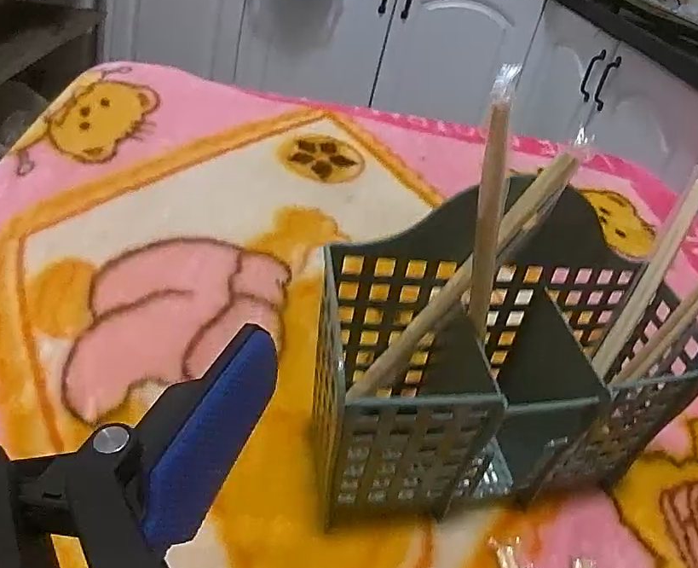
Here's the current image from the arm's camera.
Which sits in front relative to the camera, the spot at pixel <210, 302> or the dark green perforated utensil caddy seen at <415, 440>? the dark green perforated utensil caddy seen at <415, 440>
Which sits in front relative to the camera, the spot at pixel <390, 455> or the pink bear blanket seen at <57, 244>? the spot at pixel <390, 455>
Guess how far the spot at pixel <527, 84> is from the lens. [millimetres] 1338 mm
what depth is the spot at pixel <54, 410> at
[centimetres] 25.9 cm
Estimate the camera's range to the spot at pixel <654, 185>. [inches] 25.0 in
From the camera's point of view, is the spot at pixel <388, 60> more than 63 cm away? yes
